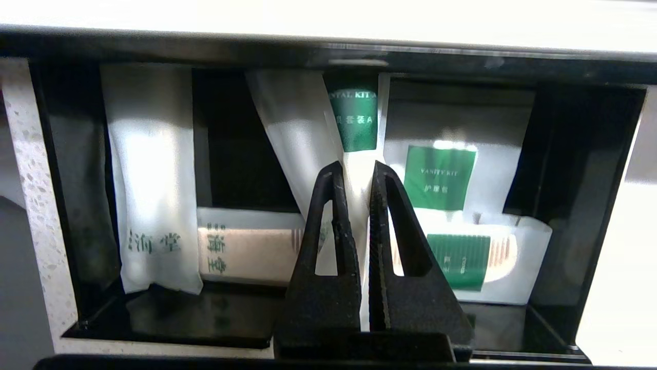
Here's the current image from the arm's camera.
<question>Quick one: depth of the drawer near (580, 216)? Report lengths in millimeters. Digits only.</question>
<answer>132</answer>
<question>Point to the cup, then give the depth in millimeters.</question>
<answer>not in frame</answer>
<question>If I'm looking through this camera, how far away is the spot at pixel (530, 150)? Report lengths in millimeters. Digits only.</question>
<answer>145</answer>
